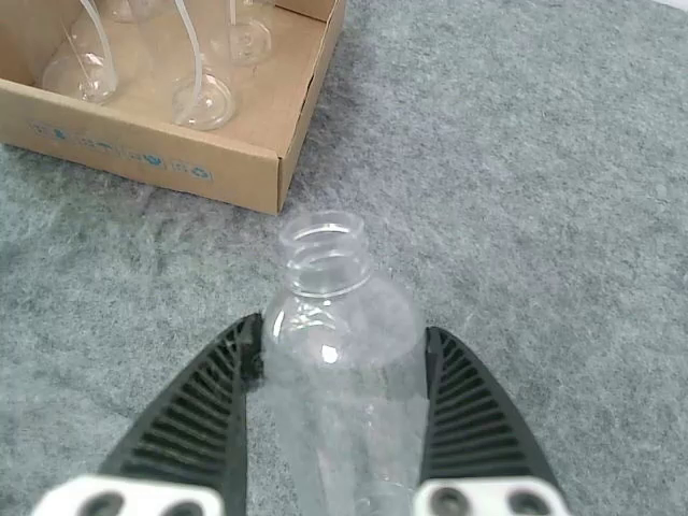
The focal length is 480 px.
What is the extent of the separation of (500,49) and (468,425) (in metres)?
0.31

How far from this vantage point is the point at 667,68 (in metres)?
0.35

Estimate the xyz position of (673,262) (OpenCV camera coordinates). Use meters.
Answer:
(0.186, 0.002, 0.284)

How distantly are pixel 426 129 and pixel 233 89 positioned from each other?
0.390 ft

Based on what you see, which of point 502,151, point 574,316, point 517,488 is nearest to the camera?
point 517,488

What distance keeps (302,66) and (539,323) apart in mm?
209

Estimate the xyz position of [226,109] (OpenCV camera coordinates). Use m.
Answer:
(-0.075, -0.087, 0.284)

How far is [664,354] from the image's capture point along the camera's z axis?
0.26 meters

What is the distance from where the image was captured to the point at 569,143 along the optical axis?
31.2 cm

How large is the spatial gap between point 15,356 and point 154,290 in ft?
0.21

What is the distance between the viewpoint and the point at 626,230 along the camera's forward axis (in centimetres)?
28.9

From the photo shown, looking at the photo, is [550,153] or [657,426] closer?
[657,426]

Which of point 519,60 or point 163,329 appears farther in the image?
point 519,60

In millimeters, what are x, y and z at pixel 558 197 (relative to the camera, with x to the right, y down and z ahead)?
(123, -37, 293)

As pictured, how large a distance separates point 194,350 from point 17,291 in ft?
0.28

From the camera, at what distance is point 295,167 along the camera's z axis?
10.58 inches

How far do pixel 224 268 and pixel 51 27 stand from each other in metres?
0.17

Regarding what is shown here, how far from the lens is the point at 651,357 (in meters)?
0.26

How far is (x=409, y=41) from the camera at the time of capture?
0.33 m

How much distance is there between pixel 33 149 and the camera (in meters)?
0.25

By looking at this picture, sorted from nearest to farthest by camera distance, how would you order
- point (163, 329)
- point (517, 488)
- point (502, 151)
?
point (517, 488), point (163, 329), point (502, 151)

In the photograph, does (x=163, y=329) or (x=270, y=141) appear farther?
(x=270, y=141)

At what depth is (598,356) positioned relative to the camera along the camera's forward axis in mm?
253
